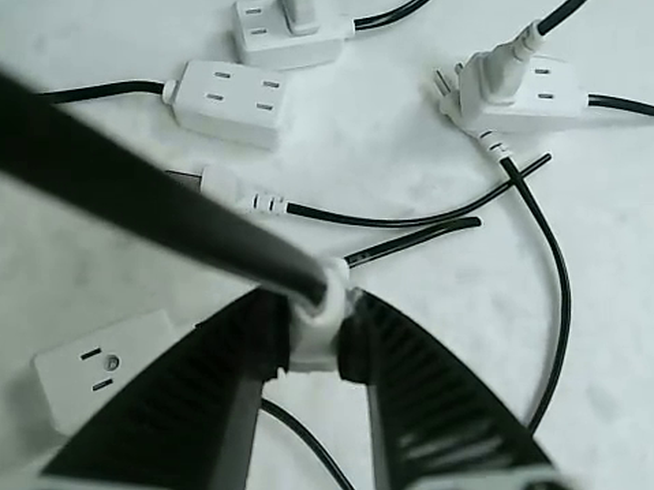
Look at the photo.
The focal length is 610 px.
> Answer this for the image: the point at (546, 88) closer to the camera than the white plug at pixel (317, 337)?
Nope.
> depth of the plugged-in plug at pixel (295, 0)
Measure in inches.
10.3
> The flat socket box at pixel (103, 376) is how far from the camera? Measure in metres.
0.218
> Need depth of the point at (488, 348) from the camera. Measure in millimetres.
251
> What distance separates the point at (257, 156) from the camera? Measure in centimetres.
27.6
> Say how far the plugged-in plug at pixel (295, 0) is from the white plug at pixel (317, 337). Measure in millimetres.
186
